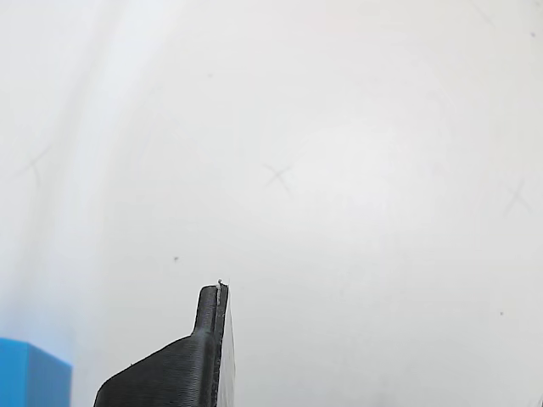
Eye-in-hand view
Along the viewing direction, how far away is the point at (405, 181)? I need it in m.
The depth is 0.239 m.

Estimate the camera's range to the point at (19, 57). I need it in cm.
It's roughly 24.3 cm from the lens.

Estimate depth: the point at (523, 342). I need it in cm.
Roughly 21.7 cm.

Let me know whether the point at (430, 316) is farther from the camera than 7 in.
Yep.

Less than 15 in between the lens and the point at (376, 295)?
Yep.

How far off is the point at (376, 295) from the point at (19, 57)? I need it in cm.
The distance is about 19.5 cm.

